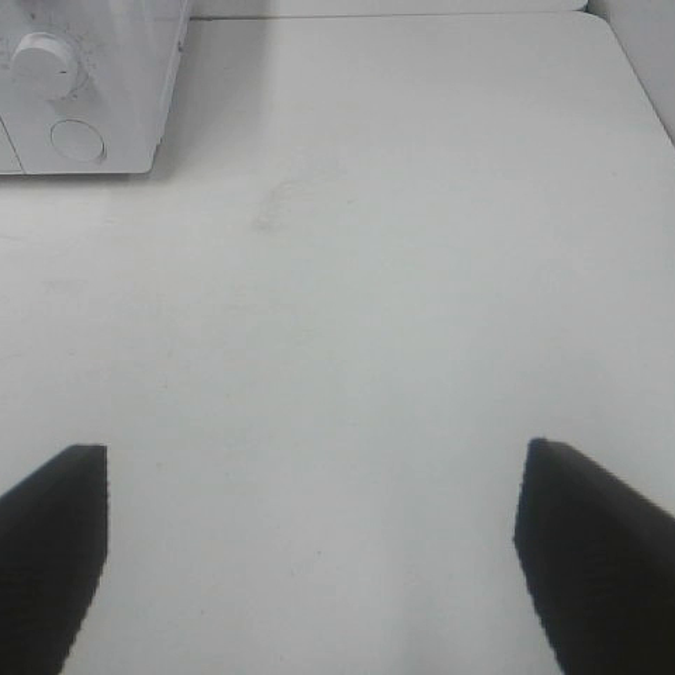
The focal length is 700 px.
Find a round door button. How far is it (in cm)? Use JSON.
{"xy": [42, 63], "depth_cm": 42.9}
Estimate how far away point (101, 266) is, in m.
0.48
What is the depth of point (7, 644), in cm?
8.3
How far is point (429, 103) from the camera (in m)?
0.59
